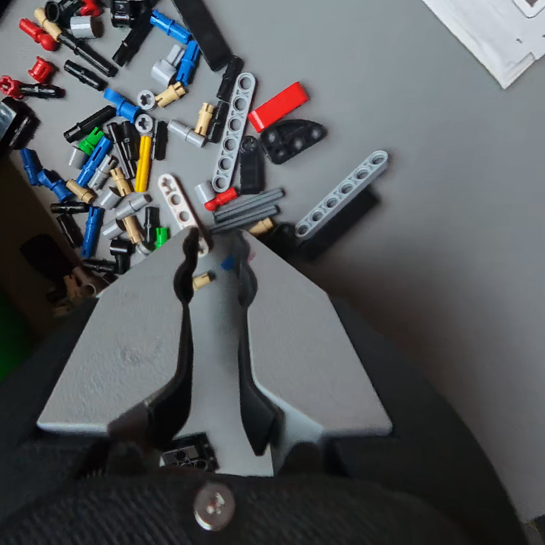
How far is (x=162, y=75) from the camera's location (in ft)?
0.426

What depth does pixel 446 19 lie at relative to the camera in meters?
0.140

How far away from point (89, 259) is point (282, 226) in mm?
90

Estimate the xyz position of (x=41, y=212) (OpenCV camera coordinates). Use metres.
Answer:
(-0.108, -0.028, 0.144)

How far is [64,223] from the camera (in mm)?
142

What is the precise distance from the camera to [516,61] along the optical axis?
0.476 feet

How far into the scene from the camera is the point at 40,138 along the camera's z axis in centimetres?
13.7

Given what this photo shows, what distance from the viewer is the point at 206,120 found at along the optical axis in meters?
0.137

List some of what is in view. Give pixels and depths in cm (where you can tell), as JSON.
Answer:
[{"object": "long grey beam", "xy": [341, 193], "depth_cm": 14.8}, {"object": "tan pin", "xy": [202, 280]}, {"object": "grey tabletop", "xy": [430, 209], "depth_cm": 15.9}, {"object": "red tile", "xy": [278, 106], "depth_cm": 13.6}, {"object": "white beam", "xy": [178, 204], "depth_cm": 14.6}, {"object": "yellow axle", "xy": [143, 165], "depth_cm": 13.9}]

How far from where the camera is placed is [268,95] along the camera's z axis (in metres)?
0.141

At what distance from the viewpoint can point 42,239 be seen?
0.459 feet

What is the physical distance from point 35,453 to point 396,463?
0.062 meters

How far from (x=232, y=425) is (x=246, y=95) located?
157mm

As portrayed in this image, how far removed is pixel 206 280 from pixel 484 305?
124mm

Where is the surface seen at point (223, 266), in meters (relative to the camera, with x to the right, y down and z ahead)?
(-0.024, -0.003, 0.154)
